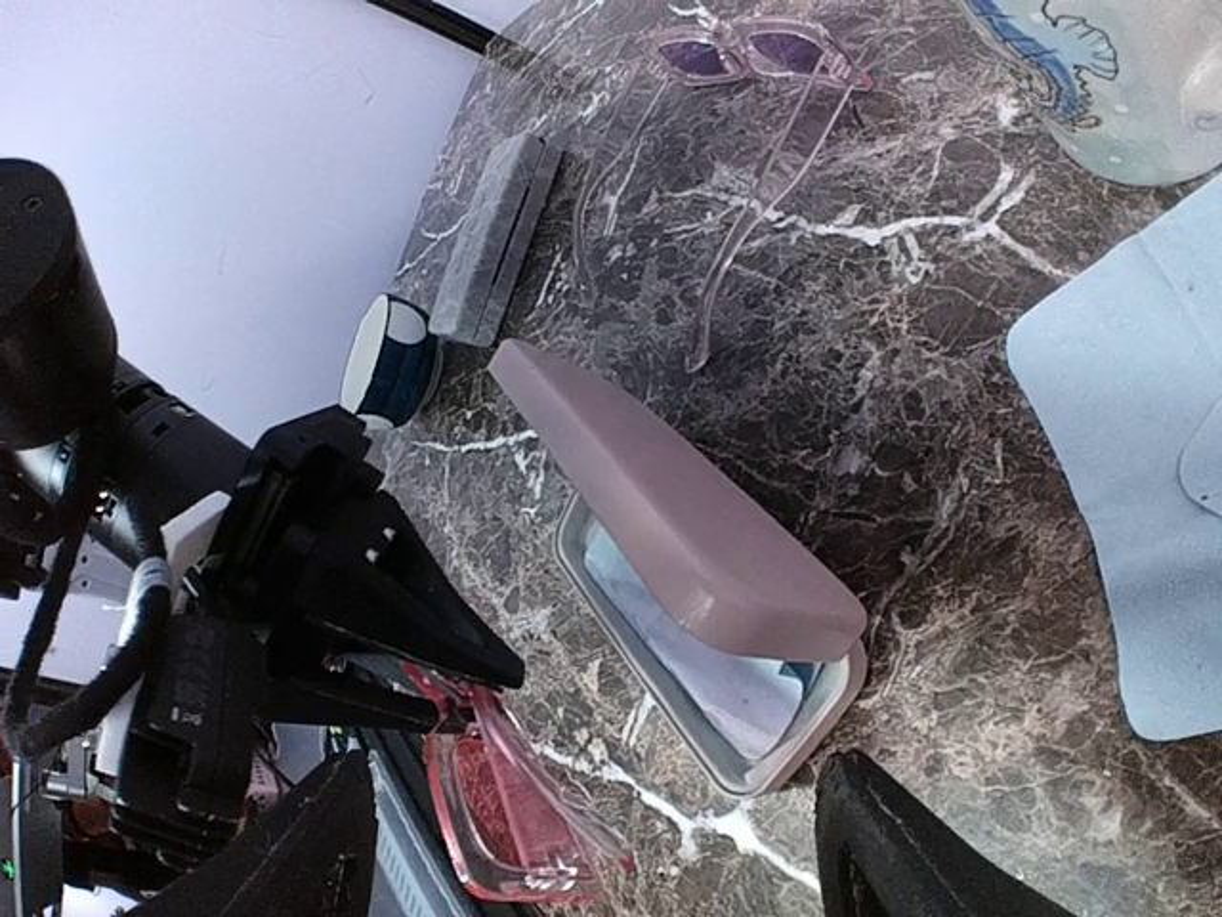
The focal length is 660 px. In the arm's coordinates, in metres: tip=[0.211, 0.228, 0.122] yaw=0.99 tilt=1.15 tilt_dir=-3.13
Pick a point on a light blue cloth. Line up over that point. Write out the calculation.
Light blue cloth: pixel (1117, 354)
Spot straight below the gripper: (916, 742)
Error right in the image ≈ 0.082 m
Error up in the image ≈ 0.091 m
Image right, in the arm's axes = (cos(yaw), sin(yaw)) = (cos(0.99), sin(0.99)) = (0.549, 0.836)
Image up, in the arm's axes = (-sin(yaw), cos(yaw)) = (-0.836, 0.549)
Move = error right × image right + error up × image up = 0.082 × (0.549, 0.836) + 0.091 × (-0.836, 0.549) = (-0.031, 0.119) m
Target = tip + move = (0.211, 0.228) + (-0.031, 0.119) = (0.180, 0.347) m
Distance to move = √((-0.031)² + 0.119²) = 0.123 m
Already lined up (within 0.02 m)? 0.123 ≥ 0.02, so no
